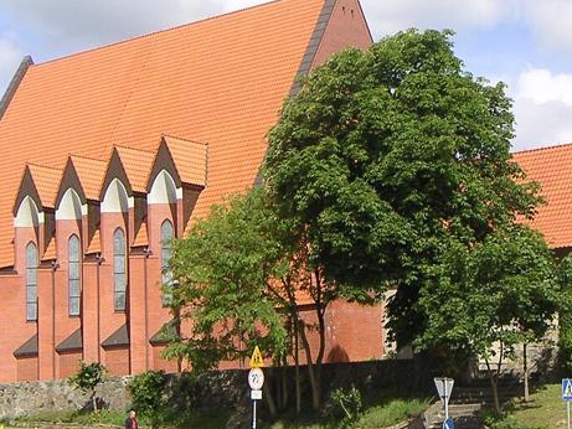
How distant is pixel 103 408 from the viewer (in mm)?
48383

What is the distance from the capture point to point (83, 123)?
197 ft

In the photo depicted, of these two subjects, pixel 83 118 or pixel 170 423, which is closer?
pixel 170 423

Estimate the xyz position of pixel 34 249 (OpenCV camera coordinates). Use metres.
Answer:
(-12.08, 1.70, 57.39)

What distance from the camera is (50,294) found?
5550 centimetres

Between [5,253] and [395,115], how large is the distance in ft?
88.2

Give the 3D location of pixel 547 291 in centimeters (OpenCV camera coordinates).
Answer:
(756, 224, 3414)

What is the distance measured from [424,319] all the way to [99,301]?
62.9 feet

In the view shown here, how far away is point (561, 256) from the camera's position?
42699mm

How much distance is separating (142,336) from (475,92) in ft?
61.4

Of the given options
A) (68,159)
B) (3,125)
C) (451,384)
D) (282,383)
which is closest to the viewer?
(451,384)

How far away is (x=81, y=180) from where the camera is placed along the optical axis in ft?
178

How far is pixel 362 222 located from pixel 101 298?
62.6 ft

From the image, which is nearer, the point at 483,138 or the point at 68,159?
the point at 483,138

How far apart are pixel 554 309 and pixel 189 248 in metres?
13.3

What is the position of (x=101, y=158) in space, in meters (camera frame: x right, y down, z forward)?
(-8.79, -2.68, 56.81)

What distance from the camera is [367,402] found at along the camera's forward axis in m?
39.8

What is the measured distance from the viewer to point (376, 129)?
38.2m

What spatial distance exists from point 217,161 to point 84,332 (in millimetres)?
9669

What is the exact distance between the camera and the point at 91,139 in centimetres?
5872

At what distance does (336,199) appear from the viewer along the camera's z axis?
3788 centimetres

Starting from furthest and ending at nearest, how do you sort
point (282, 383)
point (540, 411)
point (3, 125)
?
1. point (3, 125)
2. point (282, 383)
3. point (540, 411)

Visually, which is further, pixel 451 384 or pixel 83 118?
pixel 83 118
